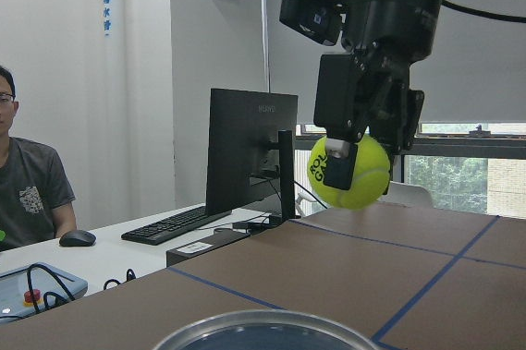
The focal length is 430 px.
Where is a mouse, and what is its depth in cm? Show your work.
Pixel: (75, 238)
Edges: (60, 238), (95, 238)
Size in pixels = 95 - 60 = 35 px
Physical size ≈ 10.0 cm
Depth = focal length × physical size / size in pixels = 430 × 10.0 / 35 = 122.9 cm
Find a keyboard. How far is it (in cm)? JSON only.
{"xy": [165, 229], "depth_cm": 136.9}
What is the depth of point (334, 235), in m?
0.976
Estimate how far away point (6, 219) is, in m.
1.459
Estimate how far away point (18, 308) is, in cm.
79.2
